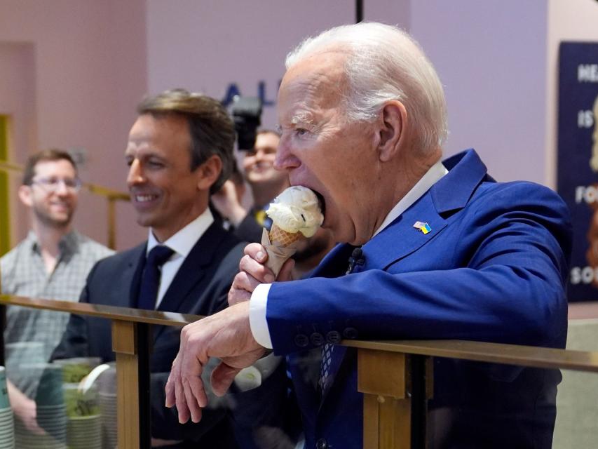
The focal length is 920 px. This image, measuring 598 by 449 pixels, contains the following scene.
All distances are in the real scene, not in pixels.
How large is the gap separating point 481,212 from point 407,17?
3.04 m

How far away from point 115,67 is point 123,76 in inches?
4.5

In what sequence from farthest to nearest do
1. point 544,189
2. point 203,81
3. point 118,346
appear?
point 203,81, point 118,346, point 544,189

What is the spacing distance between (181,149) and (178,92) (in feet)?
0.61

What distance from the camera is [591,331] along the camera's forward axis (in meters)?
3.87

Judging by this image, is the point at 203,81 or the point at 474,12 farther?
the point at 203,81

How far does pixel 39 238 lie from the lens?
4117mm

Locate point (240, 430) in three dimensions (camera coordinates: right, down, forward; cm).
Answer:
(-9, 33, 146)

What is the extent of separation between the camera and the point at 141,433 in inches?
63.1

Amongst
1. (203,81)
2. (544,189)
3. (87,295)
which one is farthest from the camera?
(203,81)

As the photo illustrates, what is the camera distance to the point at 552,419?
3.44 ft

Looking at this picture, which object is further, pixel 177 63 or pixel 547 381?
pixel 177 63

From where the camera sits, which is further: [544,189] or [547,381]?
[544,189]

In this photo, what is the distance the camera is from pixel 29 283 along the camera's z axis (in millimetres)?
3975

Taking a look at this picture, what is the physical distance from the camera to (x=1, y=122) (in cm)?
673

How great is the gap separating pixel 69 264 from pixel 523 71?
6.94ft

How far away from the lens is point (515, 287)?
1.14 metres

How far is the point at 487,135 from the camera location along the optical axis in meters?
3.94

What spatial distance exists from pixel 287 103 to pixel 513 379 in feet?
2.30

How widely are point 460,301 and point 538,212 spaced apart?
10.9 inches

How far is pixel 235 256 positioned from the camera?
92.1 inches

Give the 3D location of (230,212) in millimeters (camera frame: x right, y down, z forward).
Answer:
(-298, -54, 4044)

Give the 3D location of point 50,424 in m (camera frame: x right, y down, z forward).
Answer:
(-0.50, 0.41, 1.87)
